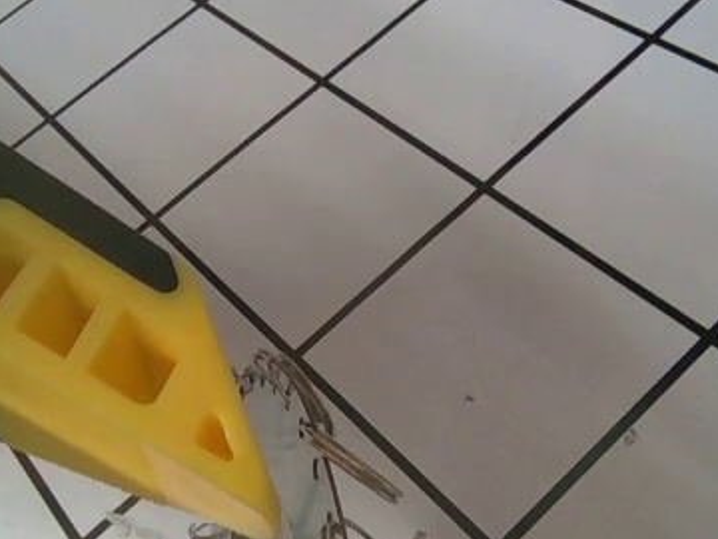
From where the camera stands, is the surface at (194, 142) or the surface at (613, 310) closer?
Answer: the surface at (613, 310)
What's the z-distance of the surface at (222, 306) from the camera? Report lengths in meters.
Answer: 0.308 metres
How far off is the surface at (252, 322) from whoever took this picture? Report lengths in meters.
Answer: 0.301 metres
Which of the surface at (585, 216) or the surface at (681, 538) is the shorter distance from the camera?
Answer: the surface at (681, 538)
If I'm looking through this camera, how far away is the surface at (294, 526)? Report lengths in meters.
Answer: 0.251 metres
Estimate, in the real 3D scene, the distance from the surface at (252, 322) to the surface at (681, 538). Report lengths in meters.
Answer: 0.163 metres
